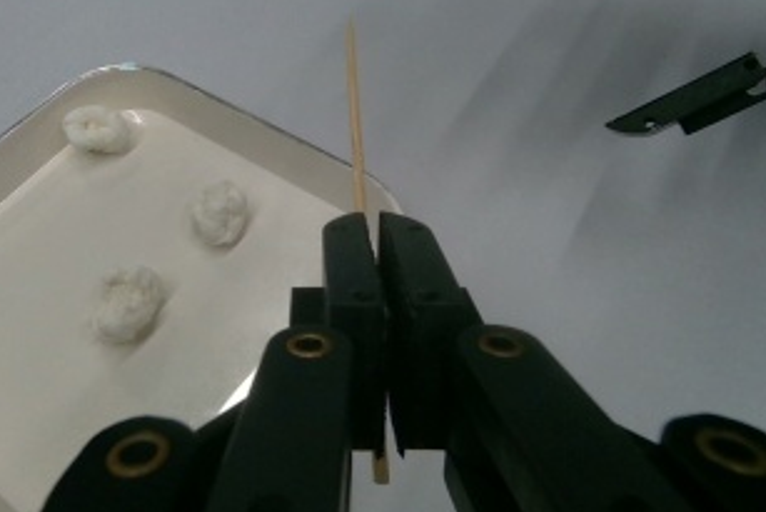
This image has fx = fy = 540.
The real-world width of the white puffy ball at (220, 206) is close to 18mm.
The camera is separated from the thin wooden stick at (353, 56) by 247mm.
